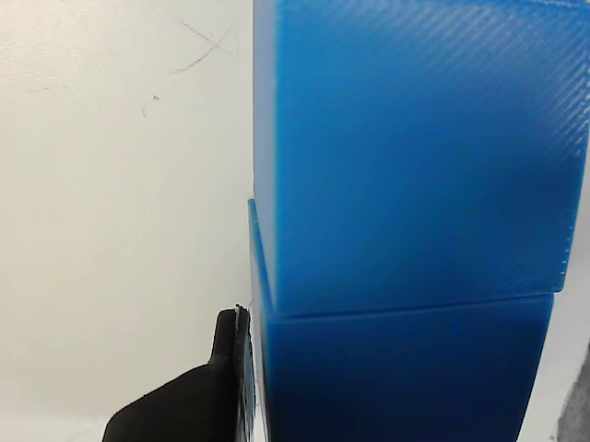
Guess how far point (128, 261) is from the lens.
15.7 cm.
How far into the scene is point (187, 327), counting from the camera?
16.6 cm.
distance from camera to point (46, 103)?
13.7 cm.
